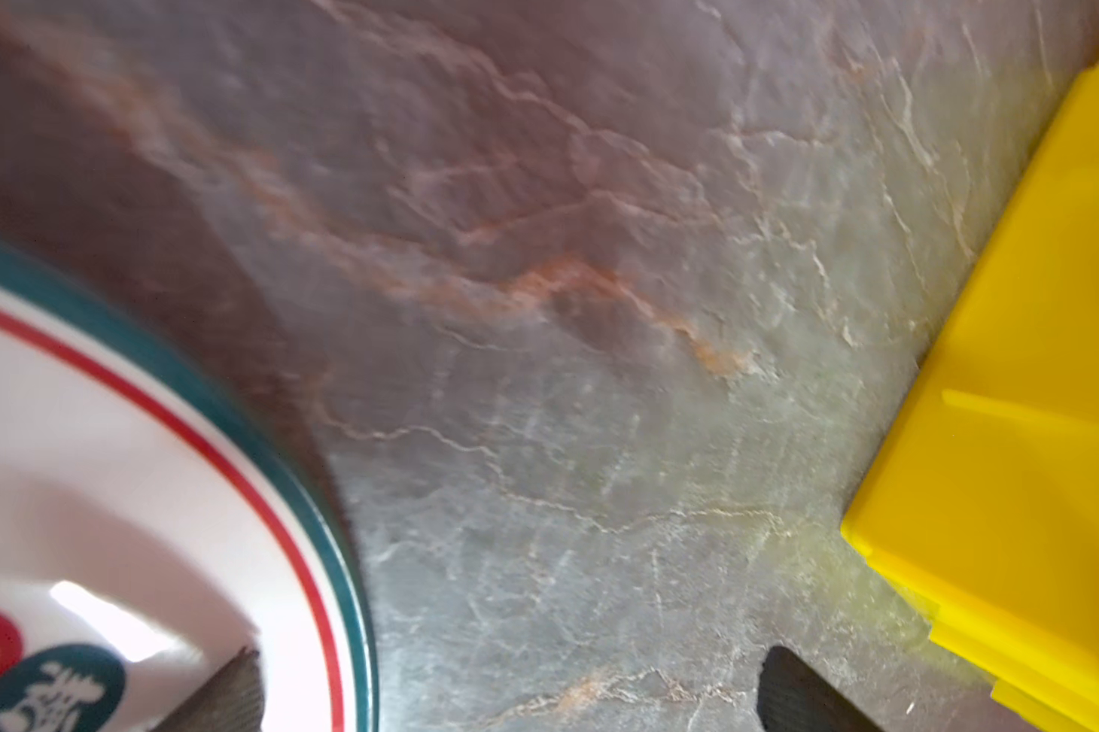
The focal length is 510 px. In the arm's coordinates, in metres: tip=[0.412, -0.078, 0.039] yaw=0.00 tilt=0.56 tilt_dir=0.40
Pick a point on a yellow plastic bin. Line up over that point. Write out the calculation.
Yellow plastic bin: at (1045, 507)
Going straight down, the gripper lands at: (452, 591)
Error right in the image: about 0.176 m
Error up in the image: about 0.000 m
Image right, in the arm's axes = (cos(yaw), sin(yaw)) = (cos(0.00), sin(0.00)) = (1.000, 0.000)
Image up, in the arm's axes = (-sin(yaw), cos(yaw)) = (0.000, 1.000)
Move = error right * image right + error up * image up = 0.176 * (1.000, 0.000) + 0.000 * (0.000, 1.000) = (0.176, 0.000) m
Goal = tip + move = (0.412, -0.078) + (0.176, 0.000) = (0.588, -0.078) m
Distance to move = sqrt(0.176^2 + 0.000^2) = 0.176 m
Already lined up (within 0.02 m)? 0.176 >= 0.02, so no
